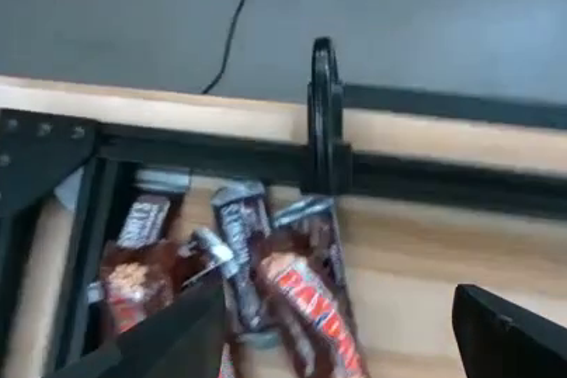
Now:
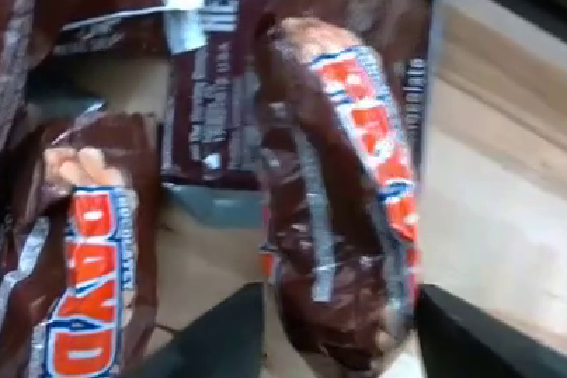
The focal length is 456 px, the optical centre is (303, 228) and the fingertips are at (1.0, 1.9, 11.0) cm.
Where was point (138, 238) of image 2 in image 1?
[232, 364]
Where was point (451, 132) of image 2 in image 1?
[369, 268]
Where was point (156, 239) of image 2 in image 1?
[239, 363]
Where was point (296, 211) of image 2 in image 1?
[290, 336]
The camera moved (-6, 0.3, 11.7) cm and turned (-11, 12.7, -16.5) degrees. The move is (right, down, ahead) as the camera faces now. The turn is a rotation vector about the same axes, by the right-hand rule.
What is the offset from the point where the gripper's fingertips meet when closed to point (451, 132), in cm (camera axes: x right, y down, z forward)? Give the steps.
Same point in image 1: (369, 268)
Lens distortion: small
Without the rotation = (369, 268) rotated by (11, -12.7, 16.5) degrees = (267, 184)
Parallax in x = 267 - 451 = -184 px
Pixels from centre = 267 - 303 = -36 px
Depth = (focal length * move right - pixels from centre * move ahead) / parallax = (456 * (-6) - (-36) * 11.7) / (-184) = (-2736 - (-421.2)) / (-184) = -2314.8 / (-184) = 12.6 cm
Right of the camera = (x - centre x) * depth / focal length = (451 - 303) * 12.6 / 456 = 4.1 cm
Down from the camera = (y - centre y) * depth / focal length = (132 - 228) * 12.6 / 456 = -2.7 cm
Offset = (right, down, depth) - fingertips = (4.1, -2.7, 12.6) - (1.0, 1.9, 11.0) = (3.1, -4.6, 1.6) cm
Between the fingers? no
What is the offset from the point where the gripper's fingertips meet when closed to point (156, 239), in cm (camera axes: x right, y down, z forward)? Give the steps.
Same point in image 1: (239, 363)
Lens distortion: small
Without the rotation = (239, 363) rotated by (11, -12.7, 16.5) degrees = (111, 239)
Parallax in x = 111 - 156 = -45 px
Pixels from centre = 111 - 303 = -192 px
Depth = (focal length * move right - pixels from centre * move ahead) / parallax = (456 * (-6) - (-192) * 11.7) / (-45) = (-2736 - (-2246.4)) / (-45) = -489.6 / (-45) = 10.9 cm
Right of the camera = (x - centre x) * depth / focal length = (156 - 303) * 10.9 / 456 = -3.5 cm
Down from the camera = (y - centre y) * depth / focal length = (239 - 228) * 10.9 / 456 = 0.3 cm
Offset = (right, down, depth) - fingertips = (-3.5, 0.3, 10.9) - (1.0, 1.9, 11.0) = (-4.5, -1.6, -0.1) cm
Between the fingers? maybe
